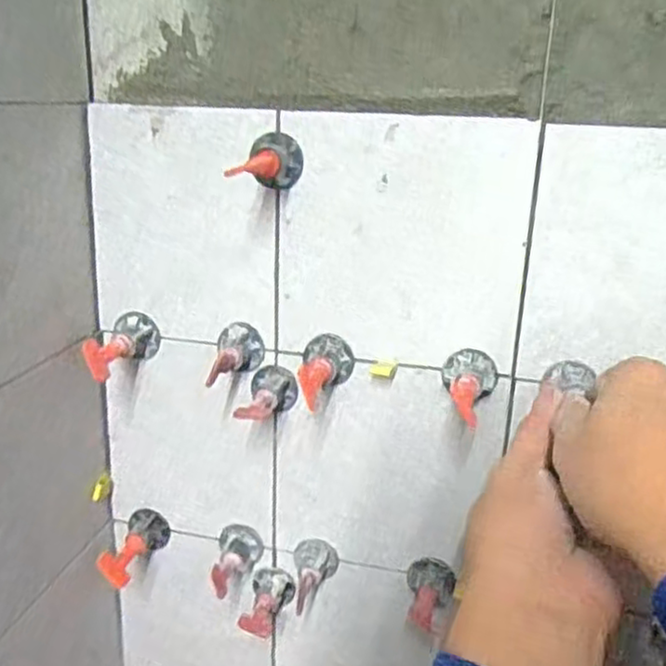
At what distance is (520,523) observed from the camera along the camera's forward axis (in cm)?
32.4

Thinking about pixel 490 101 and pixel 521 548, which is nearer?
pixel 521 548

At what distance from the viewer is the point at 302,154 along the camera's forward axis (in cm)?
41.6

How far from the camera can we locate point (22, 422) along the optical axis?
0.416 meters

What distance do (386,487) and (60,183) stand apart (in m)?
0.284

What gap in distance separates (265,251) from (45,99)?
0.506 feet

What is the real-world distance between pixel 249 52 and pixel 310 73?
0.040 metres

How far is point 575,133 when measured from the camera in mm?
380

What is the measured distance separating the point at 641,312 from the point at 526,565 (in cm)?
17.1

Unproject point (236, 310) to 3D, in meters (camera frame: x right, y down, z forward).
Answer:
(-0.062, -0.015, 0.457)

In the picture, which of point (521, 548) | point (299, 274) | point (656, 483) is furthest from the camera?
point (299, 274)

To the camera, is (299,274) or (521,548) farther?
(299,274)

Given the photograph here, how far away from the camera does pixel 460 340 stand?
0.430 meters

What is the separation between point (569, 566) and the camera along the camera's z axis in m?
0.314

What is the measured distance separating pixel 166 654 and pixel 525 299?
0.398 m

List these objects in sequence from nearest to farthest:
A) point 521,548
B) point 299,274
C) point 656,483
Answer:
point 656,483
point 521,548
point 299,274

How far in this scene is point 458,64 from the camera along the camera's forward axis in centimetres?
40.4

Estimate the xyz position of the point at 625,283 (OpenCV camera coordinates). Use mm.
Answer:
(165, -28, 398)

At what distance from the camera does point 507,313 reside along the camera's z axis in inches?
16.48

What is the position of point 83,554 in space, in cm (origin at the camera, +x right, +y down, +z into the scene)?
(-17.7, 15.7, 49.8)

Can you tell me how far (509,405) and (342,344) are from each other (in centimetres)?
10.9

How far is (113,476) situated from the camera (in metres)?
0.517

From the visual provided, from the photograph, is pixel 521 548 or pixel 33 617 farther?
pixel 33 617
